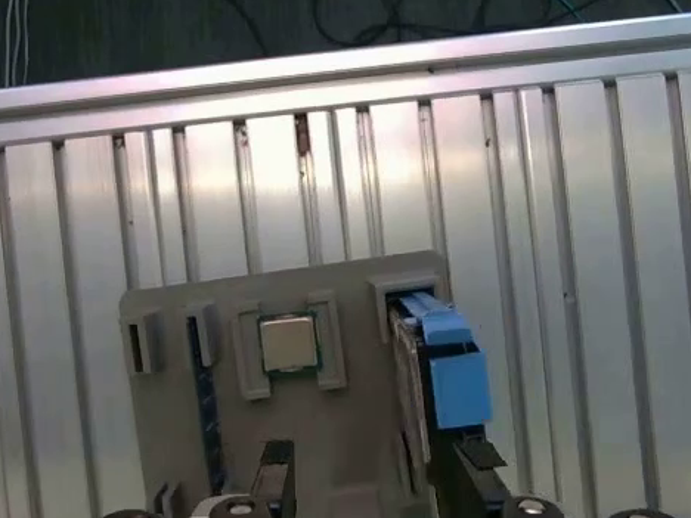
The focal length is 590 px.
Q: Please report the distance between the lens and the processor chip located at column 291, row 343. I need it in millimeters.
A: 356
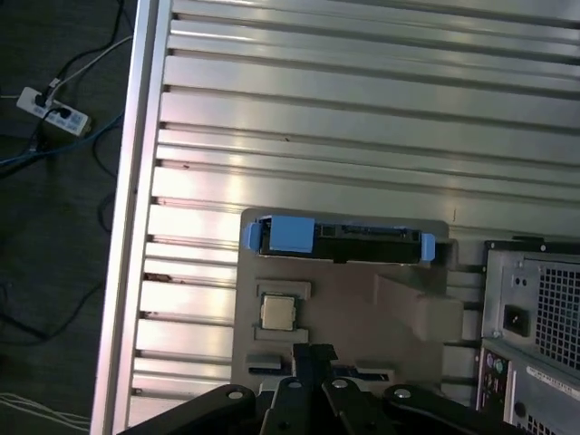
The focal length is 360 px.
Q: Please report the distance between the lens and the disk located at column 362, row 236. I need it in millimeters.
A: 224
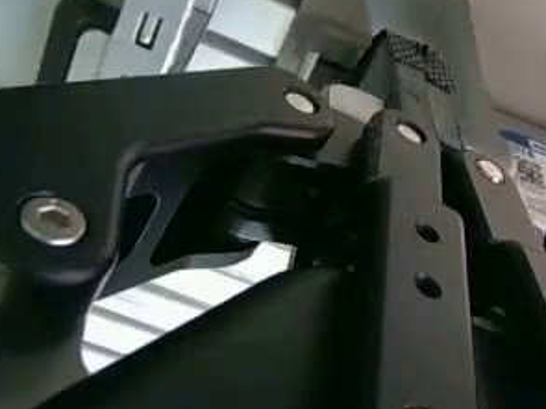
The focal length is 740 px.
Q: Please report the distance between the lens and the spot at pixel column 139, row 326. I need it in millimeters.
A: 546
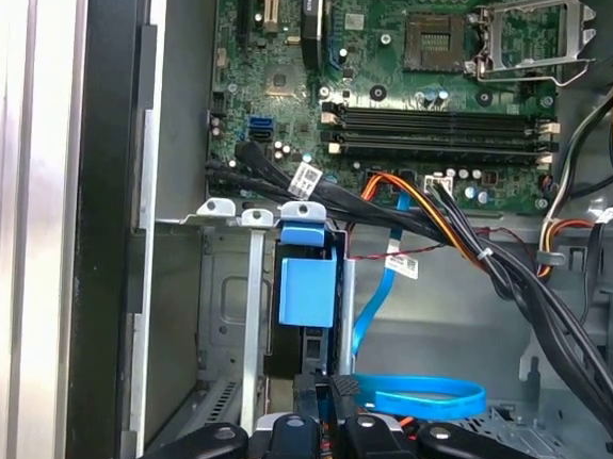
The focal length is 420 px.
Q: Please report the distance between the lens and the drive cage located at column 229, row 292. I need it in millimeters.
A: 320
